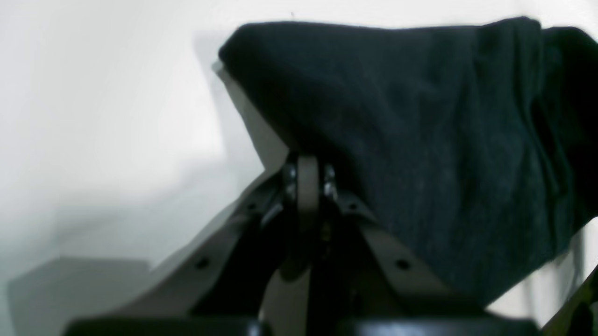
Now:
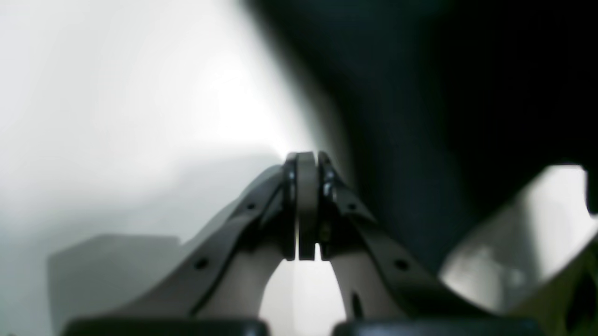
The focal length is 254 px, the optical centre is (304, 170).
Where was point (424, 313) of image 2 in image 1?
on the gripper
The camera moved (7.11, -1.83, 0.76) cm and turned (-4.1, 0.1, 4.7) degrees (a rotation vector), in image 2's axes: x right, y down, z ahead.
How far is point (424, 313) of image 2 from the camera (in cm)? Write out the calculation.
Same point in image 1: it moves with the camera, so can't triangulate
Estimated depth: about 5.0 cm
